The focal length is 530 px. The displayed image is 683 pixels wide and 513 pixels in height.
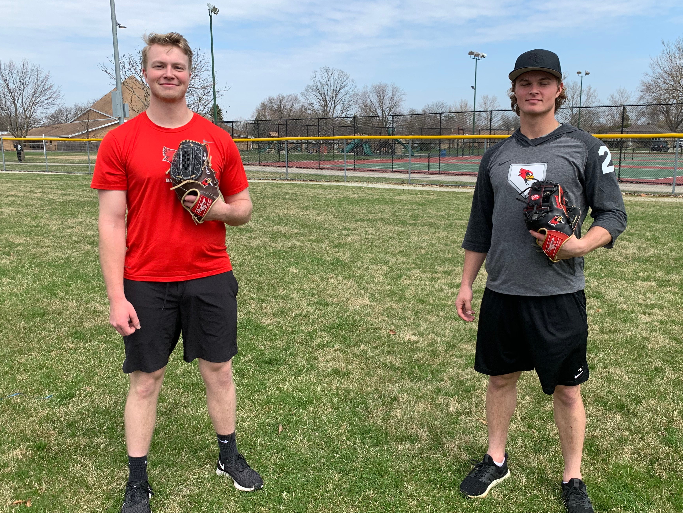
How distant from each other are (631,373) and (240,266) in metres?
4.84

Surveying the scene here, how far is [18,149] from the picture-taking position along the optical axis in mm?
32042

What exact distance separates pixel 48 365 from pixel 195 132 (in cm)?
267

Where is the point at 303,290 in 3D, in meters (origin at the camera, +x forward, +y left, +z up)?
(6.09, 0.43, -0.39)

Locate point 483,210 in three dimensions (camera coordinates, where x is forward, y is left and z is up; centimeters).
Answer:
(258, -70, 22)

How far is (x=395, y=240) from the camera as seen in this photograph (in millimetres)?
8762

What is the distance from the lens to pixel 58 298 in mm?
5705

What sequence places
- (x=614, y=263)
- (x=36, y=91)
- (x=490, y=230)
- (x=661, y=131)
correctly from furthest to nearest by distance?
(x=36, y=91)
(x=661, y=131)
(x=614, y=263)
(x=490, y=230)

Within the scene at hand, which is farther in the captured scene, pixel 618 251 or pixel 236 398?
pixel 618 251

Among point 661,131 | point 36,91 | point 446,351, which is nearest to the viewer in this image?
point 446,351

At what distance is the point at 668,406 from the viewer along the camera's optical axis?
3.41 m

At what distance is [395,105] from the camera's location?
60132mm

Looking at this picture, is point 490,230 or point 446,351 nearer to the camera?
point 490,230

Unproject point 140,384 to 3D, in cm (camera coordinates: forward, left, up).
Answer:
(247, 92, -59)

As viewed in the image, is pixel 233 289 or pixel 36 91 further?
pixel 36 91

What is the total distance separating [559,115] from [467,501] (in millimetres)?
22470

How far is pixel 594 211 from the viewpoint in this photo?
2282 millimetres

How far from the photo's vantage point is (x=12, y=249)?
7973 millimetres

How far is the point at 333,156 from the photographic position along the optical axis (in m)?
32.5

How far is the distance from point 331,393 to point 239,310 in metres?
1.92

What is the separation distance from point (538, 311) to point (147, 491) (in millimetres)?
2008

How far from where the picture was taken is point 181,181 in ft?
7.25

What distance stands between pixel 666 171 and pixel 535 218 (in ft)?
78.5
